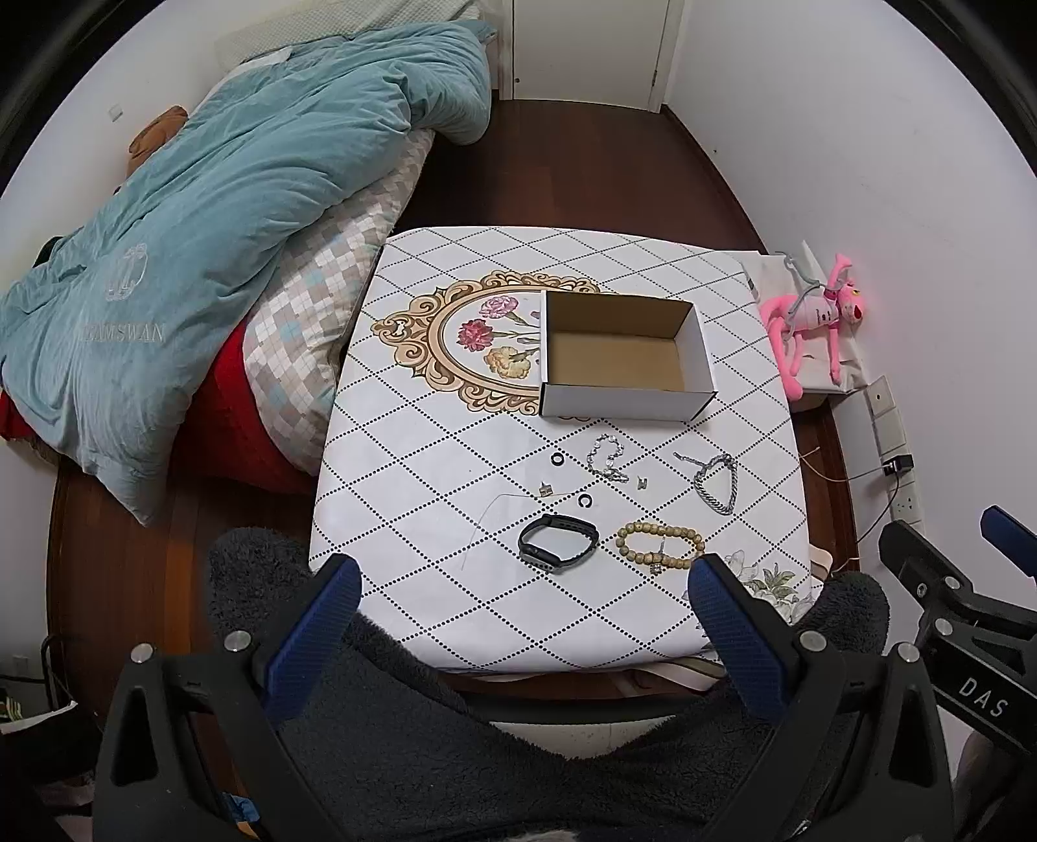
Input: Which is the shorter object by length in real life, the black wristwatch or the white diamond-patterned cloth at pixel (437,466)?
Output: The black wristwatch
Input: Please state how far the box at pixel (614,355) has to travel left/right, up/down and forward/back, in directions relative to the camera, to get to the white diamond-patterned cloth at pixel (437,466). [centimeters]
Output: Left 20 centimeters, then down 13 centimeters, then back 5 centimeters
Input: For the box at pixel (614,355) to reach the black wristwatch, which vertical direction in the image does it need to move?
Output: Down
